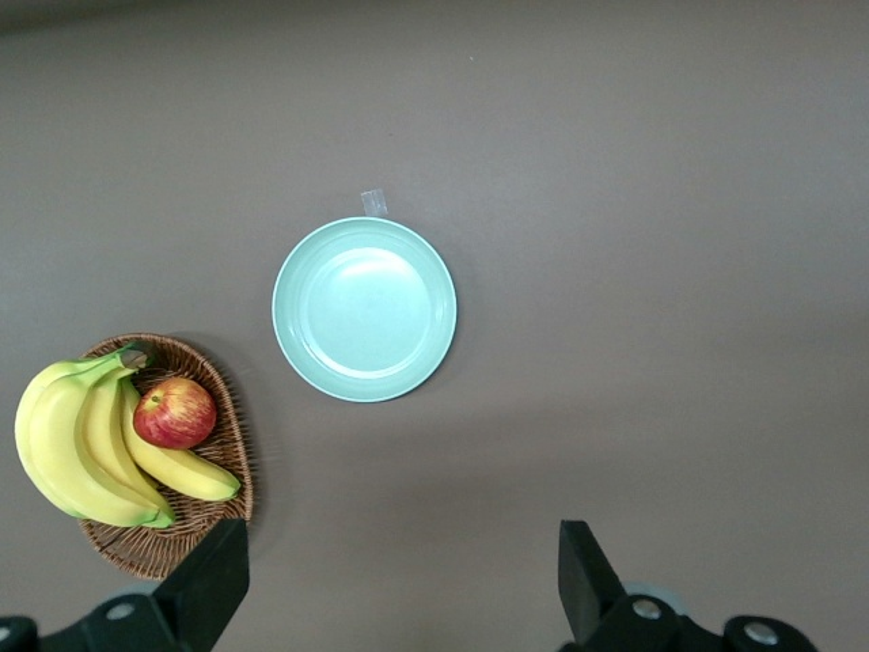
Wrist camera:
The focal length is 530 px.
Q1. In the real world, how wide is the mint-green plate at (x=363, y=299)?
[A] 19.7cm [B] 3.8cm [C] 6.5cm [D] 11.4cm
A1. [A] 19.7cm

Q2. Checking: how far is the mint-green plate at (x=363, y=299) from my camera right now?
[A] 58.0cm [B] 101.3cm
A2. [A] 58.0cm

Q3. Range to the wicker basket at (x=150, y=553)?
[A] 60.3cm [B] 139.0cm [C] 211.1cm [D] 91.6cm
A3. [A] 60.3cm

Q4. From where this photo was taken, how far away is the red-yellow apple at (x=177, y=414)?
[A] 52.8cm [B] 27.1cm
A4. [A] 52.8cm

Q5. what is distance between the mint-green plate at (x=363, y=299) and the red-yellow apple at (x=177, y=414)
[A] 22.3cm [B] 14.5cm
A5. [A] 22.3cm

